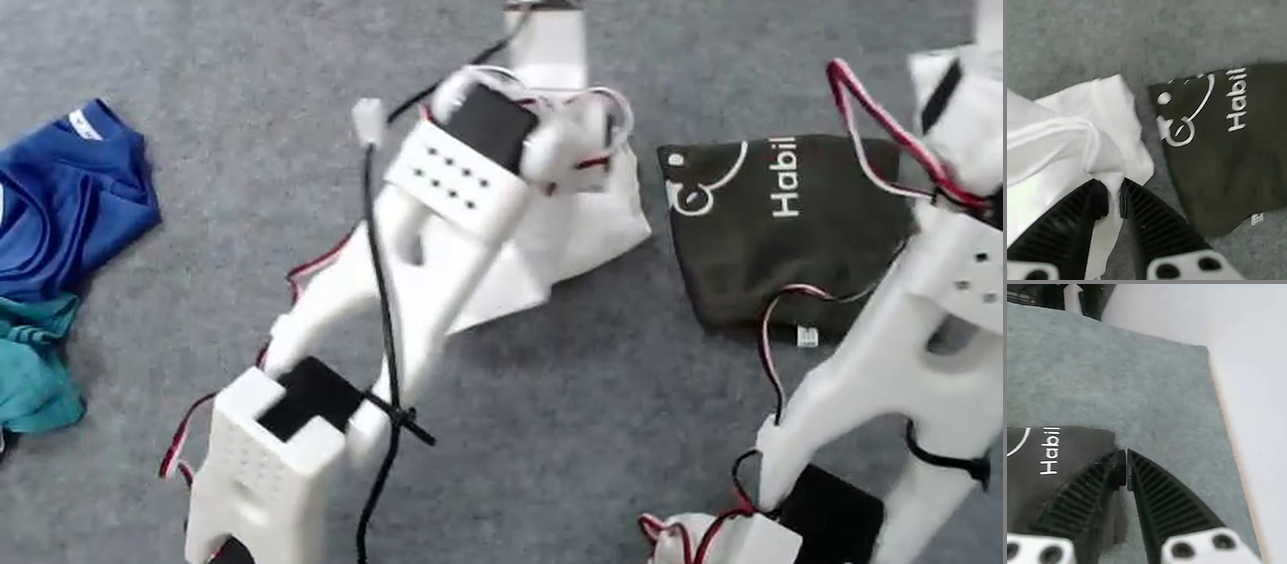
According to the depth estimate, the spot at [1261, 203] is 28 centimeters from the camera.
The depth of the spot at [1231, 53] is 31 centimeters.
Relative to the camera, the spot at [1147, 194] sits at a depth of 12 centimeters.
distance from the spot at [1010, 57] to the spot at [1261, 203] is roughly 28 centimeters
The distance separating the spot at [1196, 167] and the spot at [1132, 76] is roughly 11 centimeters.
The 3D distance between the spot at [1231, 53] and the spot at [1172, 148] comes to 14 centimeters.
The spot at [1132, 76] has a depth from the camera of 27 centimeters.
